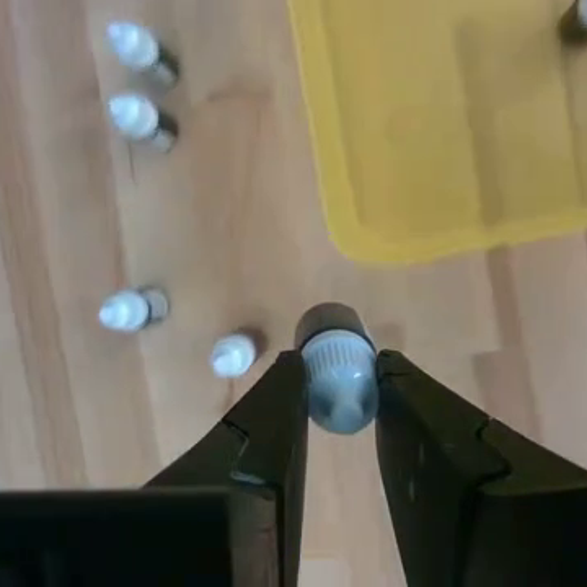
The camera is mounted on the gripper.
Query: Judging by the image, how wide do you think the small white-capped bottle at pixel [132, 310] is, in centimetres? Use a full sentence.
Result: The real-world width of the small white-capped bottle at pixel [132, 310] is close to 1.9 centimetres.
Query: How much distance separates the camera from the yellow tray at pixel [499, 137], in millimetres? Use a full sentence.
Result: Along the camera's viewing axis, the yellow tray at pixel [499, 137] is 243 millimetres out.
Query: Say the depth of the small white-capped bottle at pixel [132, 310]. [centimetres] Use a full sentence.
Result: The z-distance from the camera to the small white-capped bottle at pixel [132, 310] is 23.7 centimetres.
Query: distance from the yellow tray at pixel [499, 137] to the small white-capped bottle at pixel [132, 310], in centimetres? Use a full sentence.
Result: distance from the yellow tray at pixel [499, 137] to the small white-capped bottle at pixel [132, 310] is roughly 18.5 centimetres
